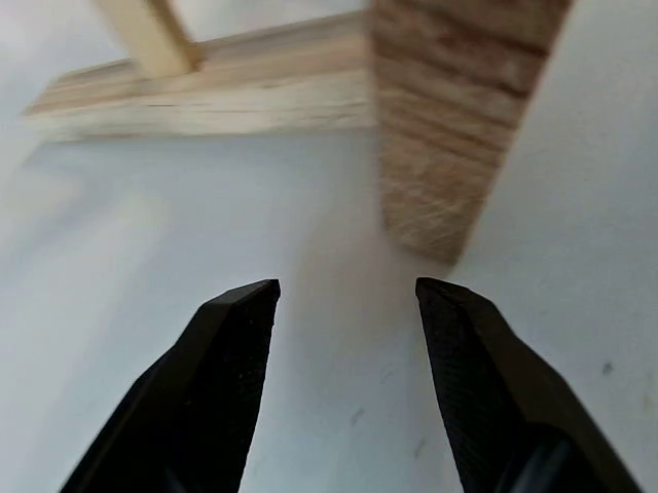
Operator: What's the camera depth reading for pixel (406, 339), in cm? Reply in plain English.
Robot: As far as I can tell, pixel (406, 339) is 9.7 centimetres from the camera.
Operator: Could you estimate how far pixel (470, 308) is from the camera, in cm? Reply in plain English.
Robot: The image puts pixel (470, 308) at a depth of 6.9 centimetres.
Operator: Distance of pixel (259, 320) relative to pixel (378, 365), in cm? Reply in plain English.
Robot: The actual distance between pixel (378, 365) and pixel (259, 320) is close to 3.8 centimetres.
